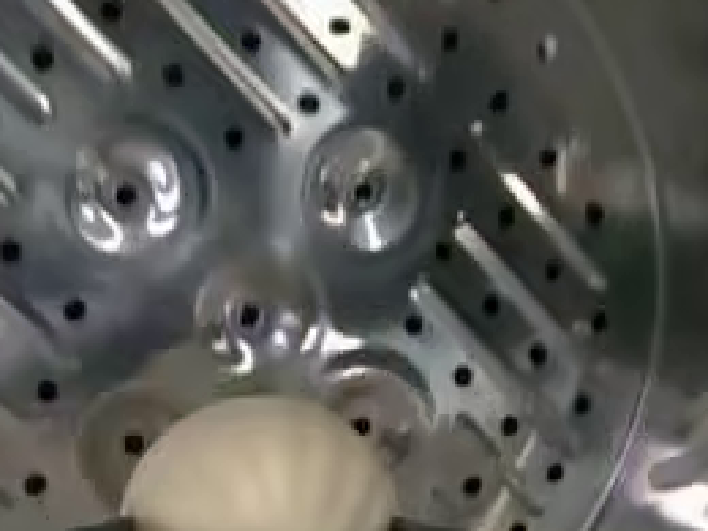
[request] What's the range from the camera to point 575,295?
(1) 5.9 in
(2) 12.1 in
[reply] 2
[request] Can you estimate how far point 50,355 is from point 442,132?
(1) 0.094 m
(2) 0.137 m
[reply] 2
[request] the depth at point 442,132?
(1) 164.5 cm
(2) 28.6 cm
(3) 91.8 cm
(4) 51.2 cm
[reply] 2
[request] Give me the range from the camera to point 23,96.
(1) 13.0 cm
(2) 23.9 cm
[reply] 2
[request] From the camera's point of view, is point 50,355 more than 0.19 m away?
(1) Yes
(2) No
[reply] 1
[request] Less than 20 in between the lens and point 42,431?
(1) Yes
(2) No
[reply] 1
